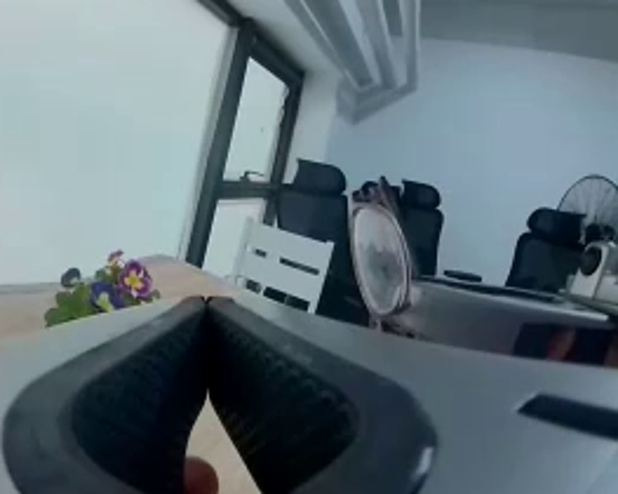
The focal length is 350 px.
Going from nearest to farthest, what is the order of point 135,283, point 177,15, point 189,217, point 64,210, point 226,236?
point 135,283
point 64,210
point 177,15
point 189,217
point 226,236

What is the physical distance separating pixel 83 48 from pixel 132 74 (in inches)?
9.32

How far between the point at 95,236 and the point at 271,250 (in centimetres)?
67.7

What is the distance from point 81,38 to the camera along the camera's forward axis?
0.77 m

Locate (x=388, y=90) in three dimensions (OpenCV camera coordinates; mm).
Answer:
(776, -1346, 3069)

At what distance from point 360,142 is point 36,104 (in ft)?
9.21

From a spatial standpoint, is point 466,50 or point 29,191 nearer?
point 29,191

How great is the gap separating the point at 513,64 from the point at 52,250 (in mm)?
3542

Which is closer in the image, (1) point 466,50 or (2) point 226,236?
(2) point 226,236

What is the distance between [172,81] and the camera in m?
1.23

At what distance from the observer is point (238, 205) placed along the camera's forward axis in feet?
6.71

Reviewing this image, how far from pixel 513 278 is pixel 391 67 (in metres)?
1.67

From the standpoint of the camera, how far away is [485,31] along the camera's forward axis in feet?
9.15

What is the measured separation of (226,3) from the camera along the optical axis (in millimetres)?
1298

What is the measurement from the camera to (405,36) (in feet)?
6.40

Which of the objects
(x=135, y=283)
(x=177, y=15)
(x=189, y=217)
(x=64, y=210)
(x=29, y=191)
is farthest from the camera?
(x=189, y=217)

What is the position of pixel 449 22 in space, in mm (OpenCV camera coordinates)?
(1401, -1886, 2843)

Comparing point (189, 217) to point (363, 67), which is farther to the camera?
point (363, 67)

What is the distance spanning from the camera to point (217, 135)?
1.56 meters

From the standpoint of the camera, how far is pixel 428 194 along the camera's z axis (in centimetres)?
244.2

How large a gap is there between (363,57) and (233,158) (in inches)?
52.15

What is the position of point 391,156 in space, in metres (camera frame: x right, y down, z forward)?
(0.739, -0.758, 3.145)

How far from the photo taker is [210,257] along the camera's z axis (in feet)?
6.26
